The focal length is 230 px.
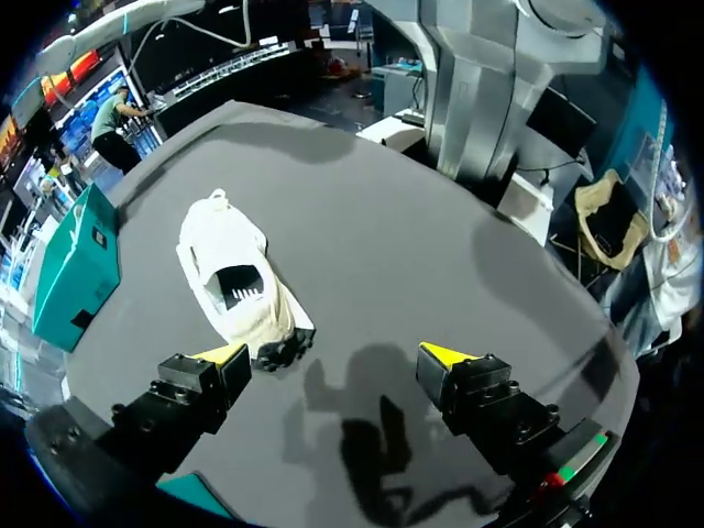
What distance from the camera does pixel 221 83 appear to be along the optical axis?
4.965 feet

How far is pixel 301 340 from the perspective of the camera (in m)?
0.23

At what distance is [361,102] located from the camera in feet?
7.17

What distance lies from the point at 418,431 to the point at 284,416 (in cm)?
14.9

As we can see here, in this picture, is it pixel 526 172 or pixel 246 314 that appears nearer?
pixel 246 314

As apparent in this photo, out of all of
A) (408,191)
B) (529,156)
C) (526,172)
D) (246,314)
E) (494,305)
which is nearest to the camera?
(246,314)

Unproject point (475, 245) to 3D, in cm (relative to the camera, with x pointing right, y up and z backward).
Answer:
(19.6, 2.6, -30.8)

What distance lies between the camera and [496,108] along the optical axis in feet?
1.39

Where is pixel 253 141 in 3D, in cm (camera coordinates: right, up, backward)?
(-22.9, 30.7, -49.7)

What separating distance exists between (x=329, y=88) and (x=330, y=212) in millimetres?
3221

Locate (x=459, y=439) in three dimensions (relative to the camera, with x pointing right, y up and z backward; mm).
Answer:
(130, -200, -183)

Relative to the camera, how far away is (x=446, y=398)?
7.3 centimetres

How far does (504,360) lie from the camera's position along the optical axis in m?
0.22

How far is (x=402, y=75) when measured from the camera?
33.66 inches

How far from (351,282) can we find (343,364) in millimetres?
103

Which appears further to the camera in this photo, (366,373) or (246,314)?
(366,373)

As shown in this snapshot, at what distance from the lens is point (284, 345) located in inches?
7.55

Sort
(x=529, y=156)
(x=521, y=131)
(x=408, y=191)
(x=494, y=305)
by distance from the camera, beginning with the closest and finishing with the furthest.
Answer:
(x=494, y=305) → (x=408, y=191) → (x=521, y=131) → (x=529, y=156)

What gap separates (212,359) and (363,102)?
2.82 meters

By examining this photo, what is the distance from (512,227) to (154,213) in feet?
2.44

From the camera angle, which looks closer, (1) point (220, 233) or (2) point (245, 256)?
(2) point (245, 256)

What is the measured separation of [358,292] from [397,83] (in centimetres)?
117.6

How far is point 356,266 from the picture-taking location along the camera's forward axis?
0.30m
